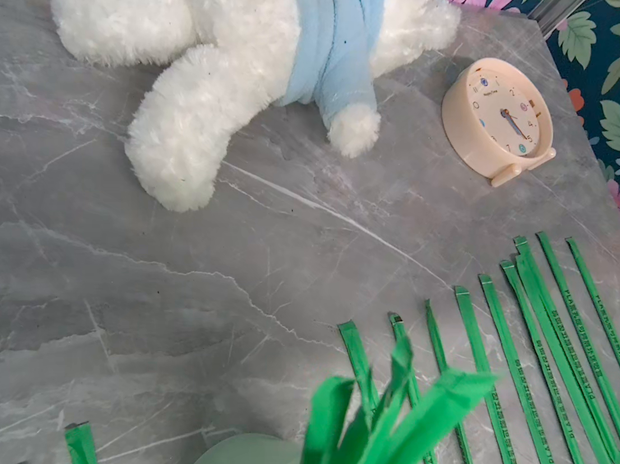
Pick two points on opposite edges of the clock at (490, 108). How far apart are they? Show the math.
Actual span ≈ 12.4 cm
Endpoints: (469, 66), (522, 171)
Apparent span = √((522 - 469)² + (171 - 66)²) = 118 px
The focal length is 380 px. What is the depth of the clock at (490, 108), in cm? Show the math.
Depth = focal length × actual span / apparent span = 380 × 12.4 / 118 = 39.9 cm
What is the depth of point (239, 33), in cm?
24.9
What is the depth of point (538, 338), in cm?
37.4
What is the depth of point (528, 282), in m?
0.399
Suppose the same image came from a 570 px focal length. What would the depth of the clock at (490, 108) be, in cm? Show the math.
Depth = focal length × actual span / apparent span = 570 × 12.4 / 118 = 59.9 cm
